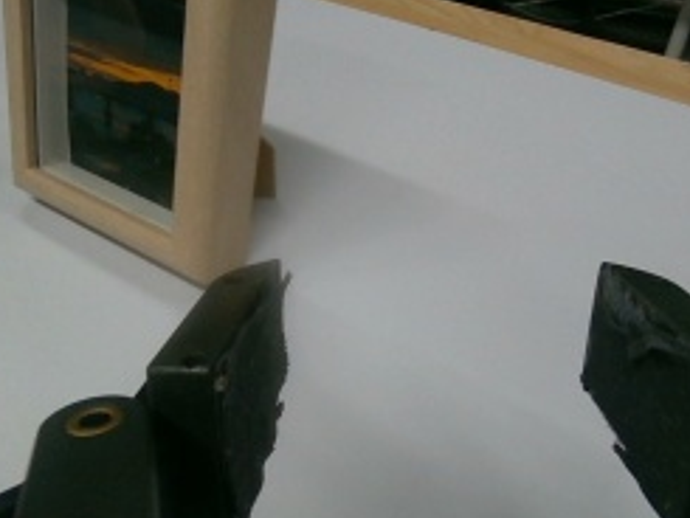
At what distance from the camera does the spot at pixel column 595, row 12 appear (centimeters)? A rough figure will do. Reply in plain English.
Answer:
The estimated depth of the spot at pixel column 595, row 12 from the camera is 160 cm.
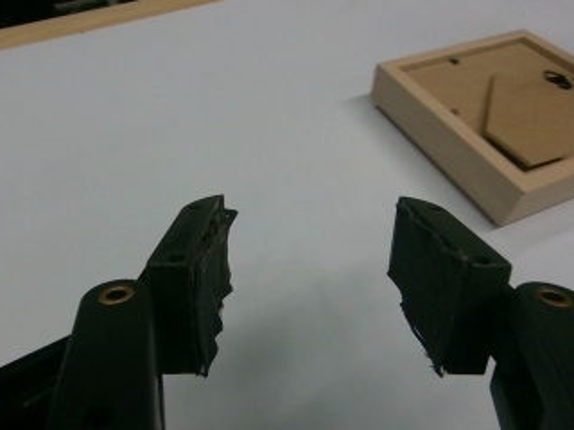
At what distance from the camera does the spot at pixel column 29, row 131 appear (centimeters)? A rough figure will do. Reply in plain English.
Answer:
The estimated depth of the spot at pixel column 29, row 131 from the camera is 25 cm.
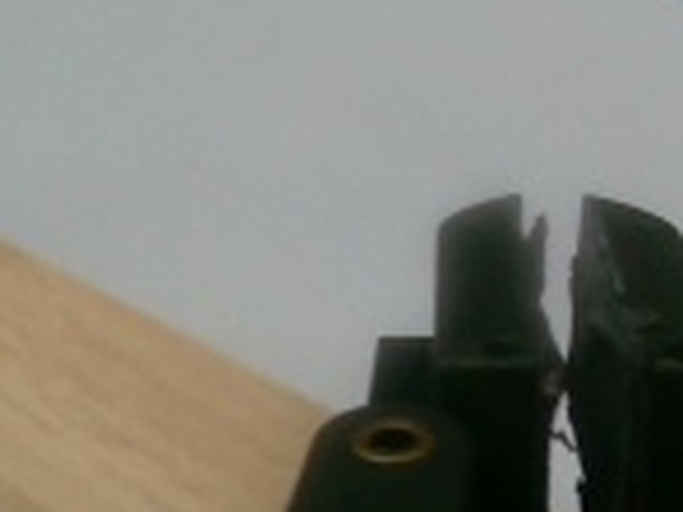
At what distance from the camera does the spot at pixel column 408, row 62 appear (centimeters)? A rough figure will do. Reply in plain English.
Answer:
The estimated depth of the spot at pixel column 408, row 62 from the camera is 38 cm.
